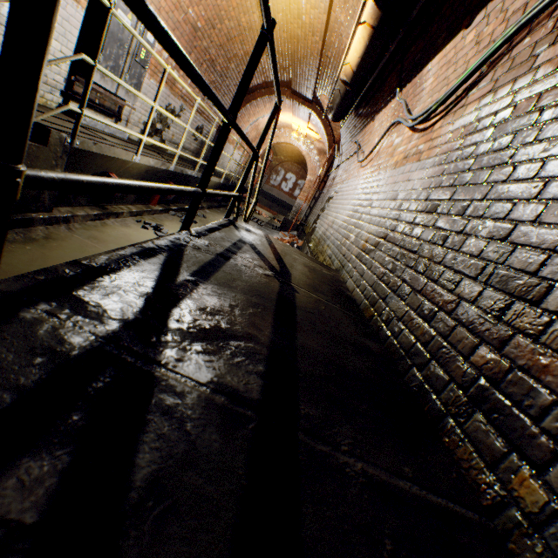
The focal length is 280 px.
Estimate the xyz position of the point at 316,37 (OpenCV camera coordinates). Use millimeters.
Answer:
(830, -5295, 6105)

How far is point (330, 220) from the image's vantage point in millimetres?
5676

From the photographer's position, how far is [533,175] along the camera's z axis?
1165 millimetres

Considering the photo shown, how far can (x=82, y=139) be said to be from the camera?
3035 millimetres

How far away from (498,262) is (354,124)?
7125mm

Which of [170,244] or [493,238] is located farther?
[170,244]

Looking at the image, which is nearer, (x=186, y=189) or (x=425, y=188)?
(x=186, y=189)

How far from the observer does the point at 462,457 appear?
2.94 ft

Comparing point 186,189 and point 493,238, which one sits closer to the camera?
point 493,238

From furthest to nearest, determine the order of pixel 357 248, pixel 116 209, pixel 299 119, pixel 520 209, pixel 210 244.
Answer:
1. pixel 299 119
2. pixel 116 209
3. pixel 357 248
4. pixel 210 244
5. pixel 520 209

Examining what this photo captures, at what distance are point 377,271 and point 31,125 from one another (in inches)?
83.5

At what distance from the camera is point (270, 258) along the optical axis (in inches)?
89.0

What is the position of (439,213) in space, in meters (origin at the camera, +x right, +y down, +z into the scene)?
(1.01, -0.41, 1.74)

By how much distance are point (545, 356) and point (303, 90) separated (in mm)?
10690

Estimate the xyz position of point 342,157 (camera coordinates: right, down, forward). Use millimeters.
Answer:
(1924, -3702, 8492)

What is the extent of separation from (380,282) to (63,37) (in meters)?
5.15

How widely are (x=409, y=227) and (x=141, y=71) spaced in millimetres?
5497

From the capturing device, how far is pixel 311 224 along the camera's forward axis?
29.2ft

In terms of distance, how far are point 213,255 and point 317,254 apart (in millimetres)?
3807

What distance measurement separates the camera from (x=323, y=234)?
579 centimetres

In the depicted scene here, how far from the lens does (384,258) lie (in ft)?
7.27

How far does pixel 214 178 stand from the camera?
8.07 meters

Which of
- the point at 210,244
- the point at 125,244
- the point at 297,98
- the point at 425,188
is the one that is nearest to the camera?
the point at 210,244
